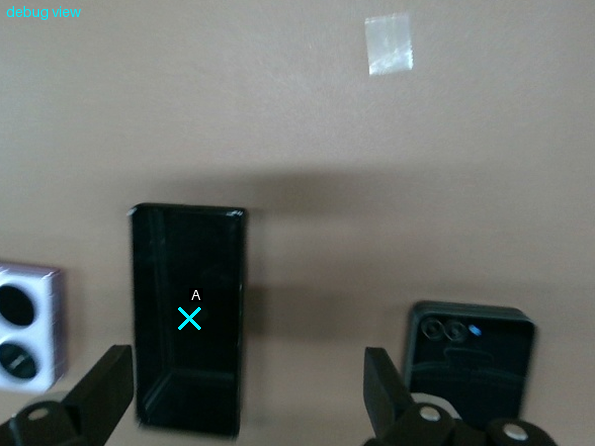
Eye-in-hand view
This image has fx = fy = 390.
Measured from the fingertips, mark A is 9 cm away.
